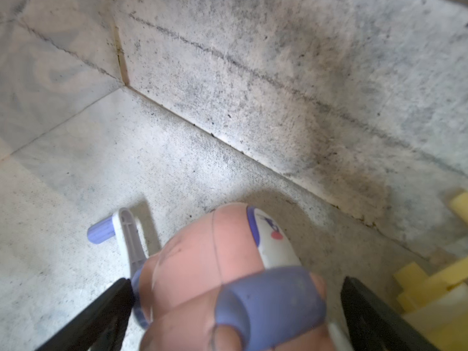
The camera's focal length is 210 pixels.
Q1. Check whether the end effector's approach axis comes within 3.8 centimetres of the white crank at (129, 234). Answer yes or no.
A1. No

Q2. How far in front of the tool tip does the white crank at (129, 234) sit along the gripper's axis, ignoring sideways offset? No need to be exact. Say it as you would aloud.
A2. Three centimetres

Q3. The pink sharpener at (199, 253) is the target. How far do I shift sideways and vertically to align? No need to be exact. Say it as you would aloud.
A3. One centimetre left / three centimetres up

